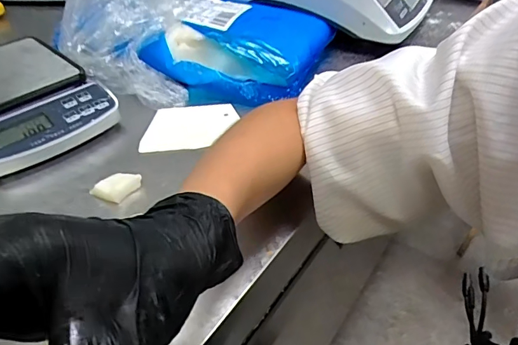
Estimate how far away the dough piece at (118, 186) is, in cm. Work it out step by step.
Edges: (89, 193), (141, 176)
Real span ≈ 5.5 cm
Apparent span = √((141 − 89)² + (193 − 176)²) = 55 px
Focal length ≈ 430 px
Distance from the camera = focal length × real span / apparent span = 430 × 5.5 / 55 = 43.0 cm
